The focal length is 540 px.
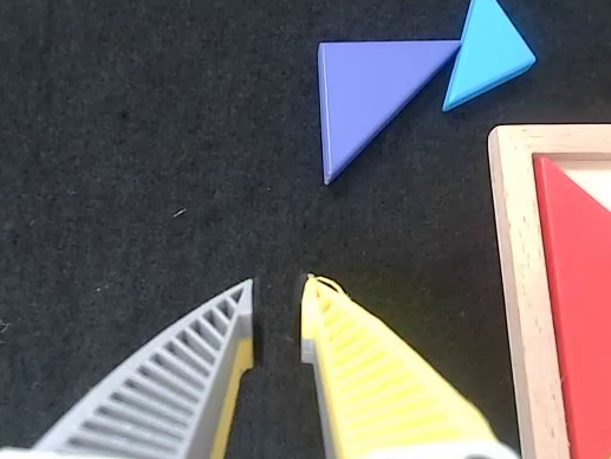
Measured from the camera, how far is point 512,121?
18.2 centimetres

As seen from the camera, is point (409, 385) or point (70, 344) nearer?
point (409, 385)

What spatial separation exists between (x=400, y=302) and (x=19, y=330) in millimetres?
116

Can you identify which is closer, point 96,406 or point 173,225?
point 96,406

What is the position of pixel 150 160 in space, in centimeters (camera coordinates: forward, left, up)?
(17.4, 5.1, 2.3)

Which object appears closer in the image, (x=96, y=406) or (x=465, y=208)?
(x=96, y=406)

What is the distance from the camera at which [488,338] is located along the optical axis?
16.7cm

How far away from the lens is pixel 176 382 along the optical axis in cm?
9.2

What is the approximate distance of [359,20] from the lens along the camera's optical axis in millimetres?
187

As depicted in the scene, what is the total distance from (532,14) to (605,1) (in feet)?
0.090

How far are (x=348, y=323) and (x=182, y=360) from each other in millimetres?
34

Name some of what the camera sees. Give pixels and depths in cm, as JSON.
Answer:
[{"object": "blue triangle", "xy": [491, 43], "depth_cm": 17.8}, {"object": "purple triangle", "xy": [370, 92], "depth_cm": 17.3}]

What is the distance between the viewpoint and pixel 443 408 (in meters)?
0.084

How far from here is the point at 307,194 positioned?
0.570ft

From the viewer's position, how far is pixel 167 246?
0.168 meters

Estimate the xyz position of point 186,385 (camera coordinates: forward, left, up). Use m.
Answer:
(0.092, 0.020, -0.026)

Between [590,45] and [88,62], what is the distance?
0.173m

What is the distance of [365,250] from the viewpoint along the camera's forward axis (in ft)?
0.560
